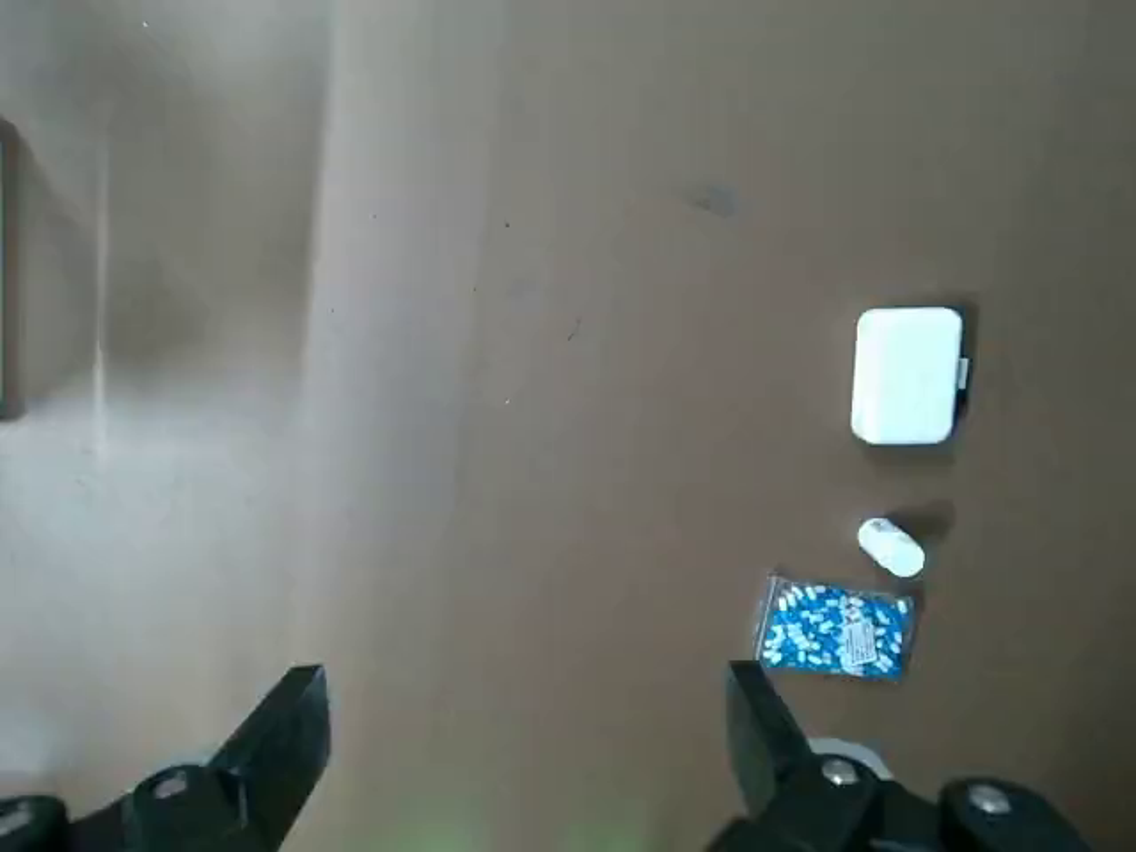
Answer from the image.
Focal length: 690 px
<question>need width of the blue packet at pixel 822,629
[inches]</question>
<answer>About 3.2 inches across.</answer>
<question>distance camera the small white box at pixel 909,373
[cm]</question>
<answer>Maybe 53.4 centimetres.</answer>
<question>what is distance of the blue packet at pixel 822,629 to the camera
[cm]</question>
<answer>It's 61.0 centimetres away.</answer>
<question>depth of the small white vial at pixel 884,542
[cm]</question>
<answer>Maybe 56.6 centimetres.</answer>
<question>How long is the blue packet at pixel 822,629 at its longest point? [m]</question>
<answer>Looks like 0.135 metres.</answer>
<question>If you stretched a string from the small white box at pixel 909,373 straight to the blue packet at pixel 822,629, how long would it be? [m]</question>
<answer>0.238 metres or so.</answer>
